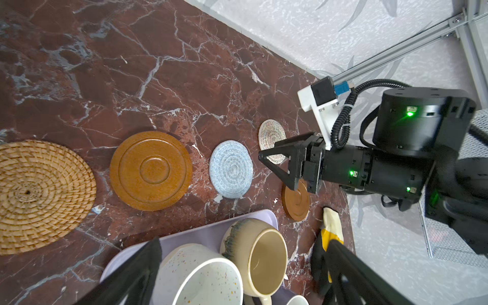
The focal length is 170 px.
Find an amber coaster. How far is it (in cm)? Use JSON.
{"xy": [151, 170], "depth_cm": 25.3}
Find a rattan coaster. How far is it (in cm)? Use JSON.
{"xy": [48, 186], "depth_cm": 18.9}
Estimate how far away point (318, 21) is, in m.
0.482
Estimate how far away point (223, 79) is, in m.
0.374
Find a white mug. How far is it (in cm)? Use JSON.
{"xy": [199, 277], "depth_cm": 26.7}
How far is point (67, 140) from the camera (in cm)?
20.8
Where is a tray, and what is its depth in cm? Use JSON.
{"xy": [207, 235], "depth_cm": 29.2}
